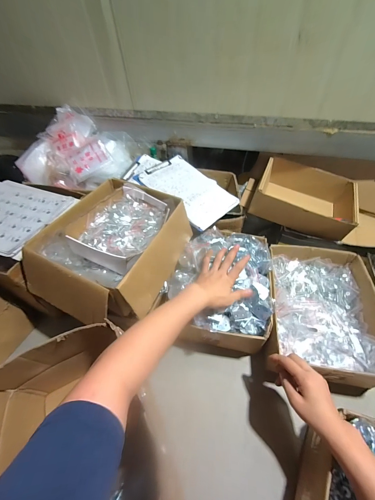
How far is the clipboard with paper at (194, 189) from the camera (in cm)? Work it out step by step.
Edges: (156, 162), (222, 216)
Physical size ≈ 29.0 cm
Apparent size = √((222 − 156)² + (216 − 162)²) = 85 px
Focal length ≈ 220 px
Depth = focal length × physical size / apparent size = 220 × 29.0 / 85 = 75.1 cm
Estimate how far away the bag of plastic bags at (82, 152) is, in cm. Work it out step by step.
Edges: (39, 134), (121, 177)
Physical size ≈ 32.1 cm
Apparent size = √((121 − 39)² + (177 − 134)²) = 93 px
Depth = focal length × physical size / apparent size = 220 × 32.1 / 93 = 75.9 cm
